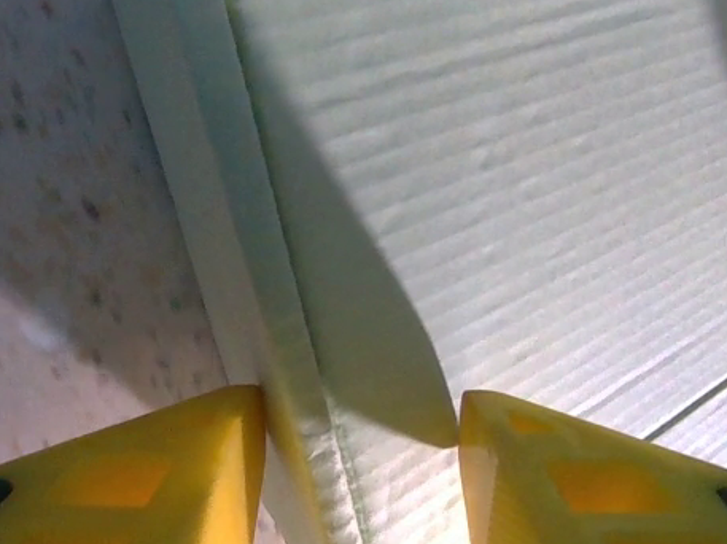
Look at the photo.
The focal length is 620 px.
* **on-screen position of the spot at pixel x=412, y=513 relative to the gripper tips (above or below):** below
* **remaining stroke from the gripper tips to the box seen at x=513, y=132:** 0.6 in
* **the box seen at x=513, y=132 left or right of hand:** right
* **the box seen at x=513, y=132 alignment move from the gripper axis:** 0.8 in right, 1.6 in up
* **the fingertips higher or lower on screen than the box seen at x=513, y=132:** lower
